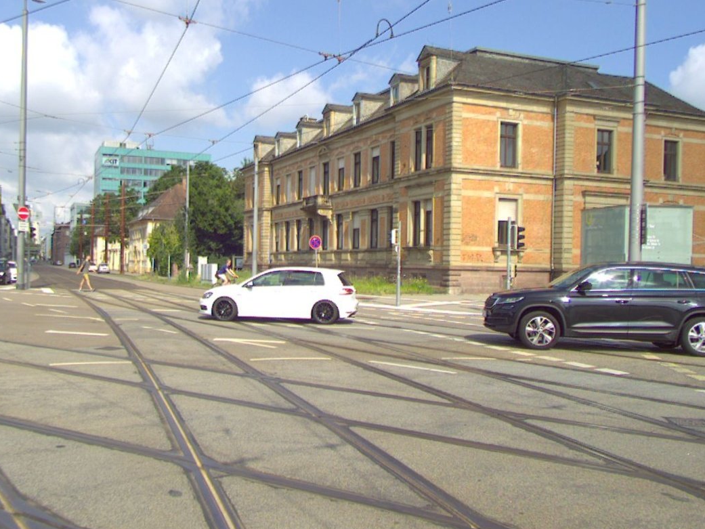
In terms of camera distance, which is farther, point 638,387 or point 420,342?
point 420,342

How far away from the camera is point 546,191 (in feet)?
130

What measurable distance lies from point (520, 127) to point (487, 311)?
2705 cm

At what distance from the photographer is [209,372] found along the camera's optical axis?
8.75 metres

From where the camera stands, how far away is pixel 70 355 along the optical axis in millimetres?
9659

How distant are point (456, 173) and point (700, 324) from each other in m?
24.6

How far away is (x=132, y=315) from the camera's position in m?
17.3

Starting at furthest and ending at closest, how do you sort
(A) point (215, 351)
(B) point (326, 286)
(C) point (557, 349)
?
(B) point (326, 286) → (C) point (557, 349) → (A) point (215, 351)

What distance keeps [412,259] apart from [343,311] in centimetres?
2373

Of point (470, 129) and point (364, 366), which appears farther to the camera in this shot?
point (470, 129)

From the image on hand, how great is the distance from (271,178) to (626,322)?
173 feet

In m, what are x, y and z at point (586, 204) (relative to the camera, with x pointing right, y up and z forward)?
(12.95, 3.23, 40.14)

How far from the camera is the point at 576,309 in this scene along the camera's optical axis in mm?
13072

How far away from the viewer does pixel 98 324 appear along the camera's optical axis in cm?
1459

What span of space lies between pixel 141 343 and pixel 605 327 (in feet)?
27.6

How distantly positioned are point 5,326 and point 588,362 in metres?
11.3

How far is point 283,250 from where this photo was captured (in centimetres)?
6019

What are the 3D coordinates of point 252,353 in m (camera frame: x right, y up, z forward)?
(-1.62, -1.38, 10.71)

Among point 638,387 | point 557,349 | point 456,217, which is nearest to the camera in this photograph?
point 638,387

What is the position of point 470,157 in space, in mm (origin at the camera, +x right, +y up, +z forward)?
(6176, 5509, 37422)

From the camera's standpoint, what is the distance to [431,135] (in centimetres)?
3920

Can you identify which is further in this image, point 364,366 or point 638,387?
point 364,366

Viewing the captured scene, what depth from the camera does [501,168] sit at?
125ft
